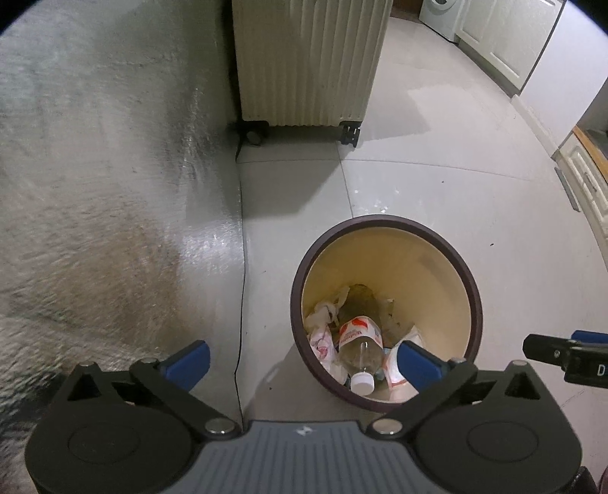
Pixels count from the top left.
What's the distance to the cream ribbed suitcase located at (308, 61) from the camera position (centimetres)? Approximately 52.1 cm
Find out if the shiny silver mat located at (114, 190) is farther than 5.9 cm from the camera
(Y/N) Y
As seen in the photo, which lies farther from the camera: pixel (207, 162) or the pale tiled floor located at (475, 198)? The pale tiled floor located at (475, 198)
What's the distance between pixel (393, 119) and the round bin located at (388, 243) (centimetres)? Approximately 70.8 cm
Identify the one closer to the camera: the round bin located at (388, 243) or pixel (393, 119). The round bin located at (388, 243)
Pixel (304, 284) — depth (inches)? Approximately 12.9 in
